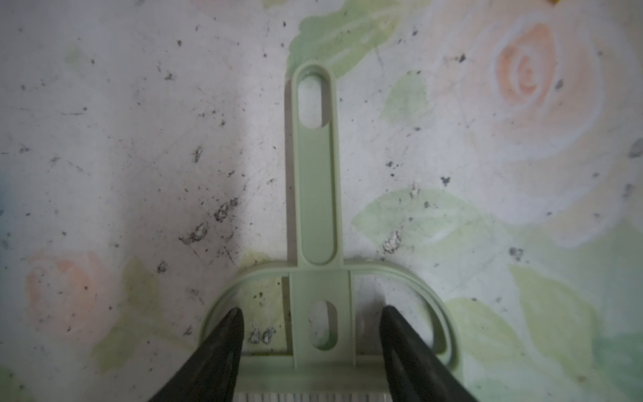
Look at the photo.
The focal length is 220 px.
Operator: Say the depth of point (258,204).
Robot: Approximately 10.0 cm.
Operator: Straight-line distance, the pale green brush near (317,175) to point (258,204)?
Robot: 2.9 cm or so.
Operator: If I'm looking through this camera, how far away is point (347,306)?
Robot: Roughly 9.8 cm from the viewpoint.
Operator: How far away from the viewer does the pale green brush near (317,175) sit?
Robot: It's roughly 9.8 cm from the lens.
